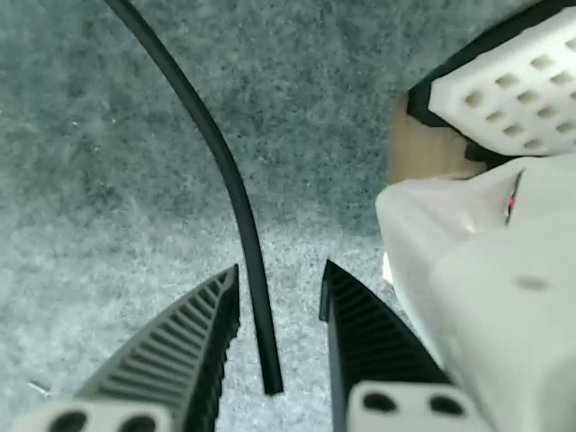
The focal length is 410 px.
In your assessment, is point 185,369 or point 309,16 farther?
point 309,16

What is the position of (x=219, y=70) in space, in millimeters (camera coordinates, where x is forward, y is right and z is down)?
(123, -18, -43)

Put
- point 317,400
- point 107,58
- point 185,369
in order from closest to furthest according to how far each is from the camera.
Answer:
point 185,369
point 107,58
point 317,400

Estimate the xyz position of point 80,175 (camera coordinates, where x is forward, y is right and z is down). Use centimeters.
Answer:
(12.9, -6.2, -1.2)

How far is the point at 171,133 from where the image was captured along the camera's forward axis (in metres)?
0.13

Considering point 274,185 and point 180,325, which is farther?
point 274,185

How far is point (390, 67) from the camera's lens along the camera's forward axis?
5.07 inches

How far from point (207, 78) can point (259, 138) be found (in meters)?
0.02

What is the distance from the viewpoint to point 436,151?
0.430ft

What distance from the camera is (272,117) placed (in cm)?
13.0

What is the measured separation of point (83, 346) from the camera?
0.15m

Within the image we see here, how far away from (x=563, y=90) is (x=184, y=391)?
11.8 cm

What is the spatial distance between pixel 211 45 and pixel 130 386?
0.304 ft

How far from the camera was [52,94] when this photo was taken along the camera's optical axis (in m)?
0.12

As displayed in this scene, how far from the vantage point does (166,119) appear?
0.13m

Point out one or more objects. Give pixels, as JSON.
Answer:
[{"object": "black cable", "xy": [236, 207]}]

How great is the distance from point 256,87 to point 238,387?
112mm

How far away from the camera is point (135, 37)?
0.380ft
